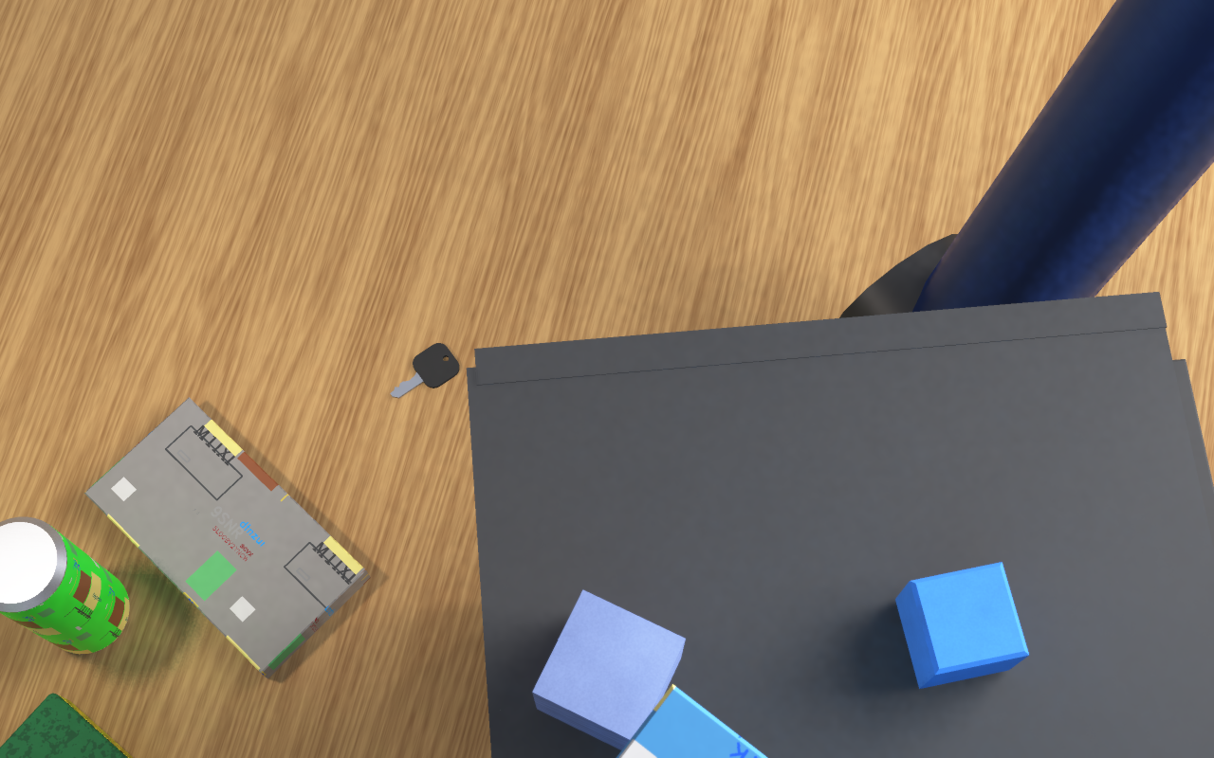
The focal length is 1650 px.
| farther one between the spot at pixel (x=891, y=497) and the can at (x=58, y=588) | the can at (x=58, y=588) |
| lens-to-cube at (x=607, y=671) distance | 0.54 metres |
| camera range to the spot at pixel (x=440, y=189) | 1.12 metres |
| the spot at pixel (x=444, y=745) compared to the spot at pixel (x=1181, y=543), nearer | the spot at pixel (x=1181, y=543) |
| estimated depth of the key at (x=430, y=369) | 1.07 metres |
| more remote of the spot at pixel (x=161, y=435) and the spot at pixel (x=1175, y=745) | the spot at pixel (x=161, y=435) |
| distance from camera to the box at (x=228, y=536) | 1.01 metres |
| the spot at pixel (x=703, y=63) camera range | 1.15 metres |
